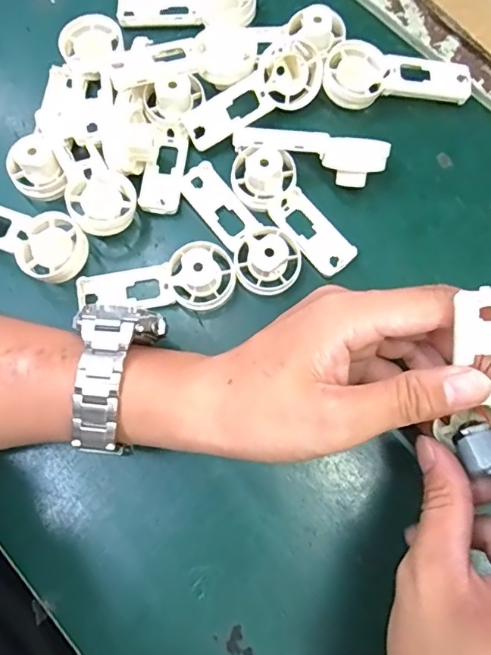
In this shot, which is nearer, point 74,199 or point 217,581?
point 217,581

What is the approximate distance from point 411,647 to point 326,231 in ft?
0.722

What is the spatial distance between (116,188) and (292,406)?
18.1cm

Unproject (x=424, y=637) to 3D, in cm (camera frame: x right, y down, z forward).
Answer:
(6.7, 11.5, 19.4)

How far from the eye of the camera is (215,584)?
11.00 inches

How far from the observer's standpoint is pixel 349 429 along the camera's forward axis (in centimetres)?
21.6

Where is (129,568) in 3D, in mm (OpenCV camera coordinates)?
(-62, 129, 281)

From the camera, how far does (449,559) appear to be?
0.207 m

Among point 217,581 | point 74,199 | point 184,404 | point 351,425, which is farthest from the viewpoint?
point 74,199

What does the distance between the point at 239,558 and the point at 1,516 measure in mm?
133

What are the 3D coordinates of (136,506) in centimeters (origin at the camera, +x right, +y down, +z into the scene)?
(-6.1, 9.9, 28.9)

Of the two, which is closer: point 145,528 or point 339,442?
point 339,442

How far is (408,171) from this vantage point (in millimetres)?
334

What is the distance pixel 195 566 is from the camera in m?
0.282

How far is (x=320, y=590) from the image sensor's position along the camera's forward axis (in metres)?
0.276

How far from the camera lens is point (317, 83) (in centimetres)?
33.3

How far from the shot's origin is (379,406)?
0.220 meters

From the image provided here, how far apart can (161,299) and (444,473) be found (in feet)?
0.597

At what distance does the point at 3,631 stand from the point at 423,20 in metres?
0.493

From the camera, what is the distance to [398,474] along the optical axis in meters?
0.292

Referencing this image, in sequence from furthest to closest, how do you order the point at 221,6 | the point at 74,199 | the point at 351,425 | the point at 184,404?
the point at 221,6
the point at 74,199
the point at 184,404
the point at 351,425

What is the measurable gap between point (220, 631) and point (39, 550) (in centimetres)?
10.7

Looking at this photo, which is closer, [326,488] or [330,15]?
[326,488]
